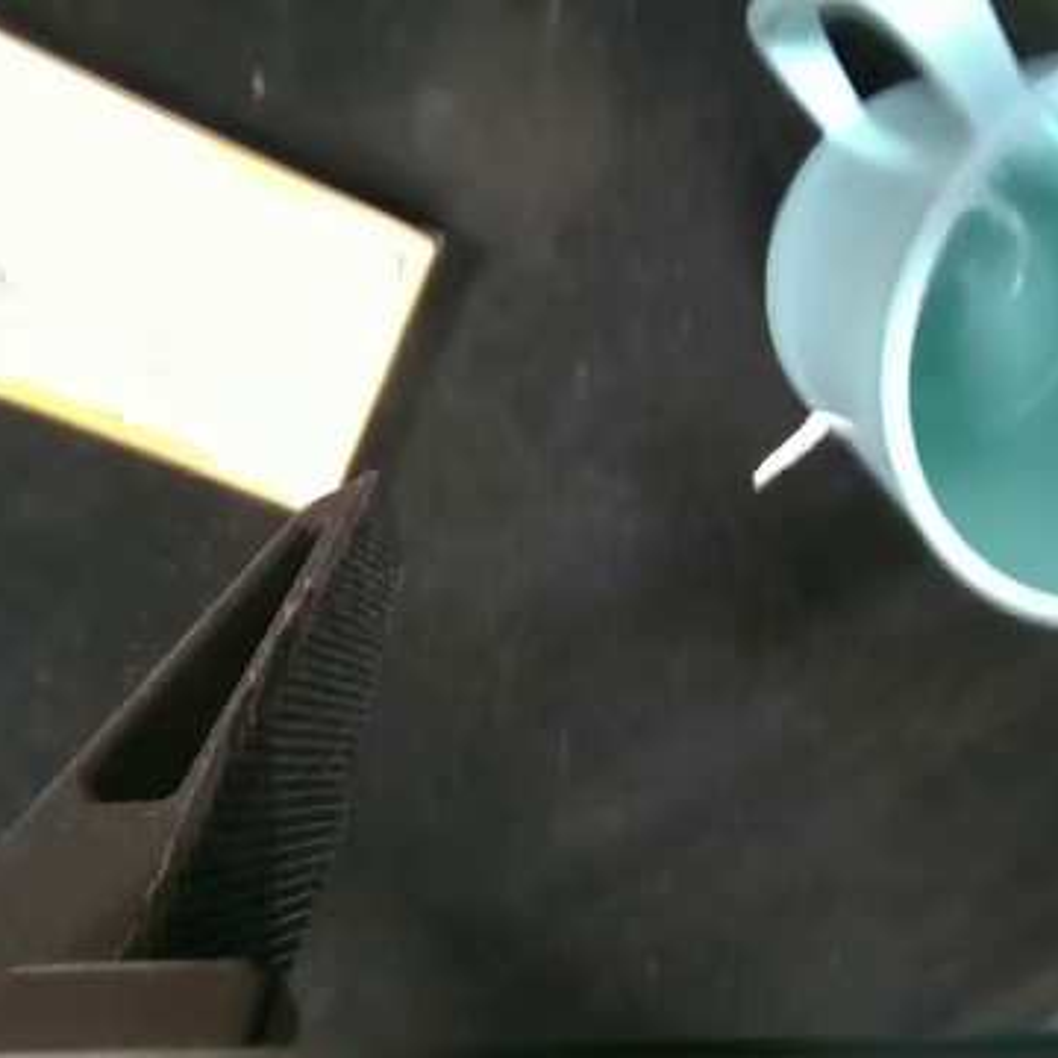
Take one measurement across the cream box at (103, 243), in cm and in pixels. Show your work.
True size ≈ 6.2 cm
Edge pixels: (38, 413), (156, 106)
Size in pixels = √((156 - 38)² + (413 - 106)²) = 329 px
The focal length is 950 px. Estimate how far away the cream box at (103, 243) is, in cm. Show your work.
Distance from the camera = focal length × true size / size in pixels = 950 × 6.2 / 329 = 17.9 cm
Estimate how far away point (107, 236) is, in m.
0.17
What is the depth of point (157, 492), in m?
0.20
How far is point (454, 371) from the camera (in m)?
0.20
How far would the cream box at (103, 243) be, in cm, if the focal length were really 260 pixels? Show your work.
Distance from the camera = focal length × true size / size in pixels = 260 × 6.2 / 329 = 4.9 cm
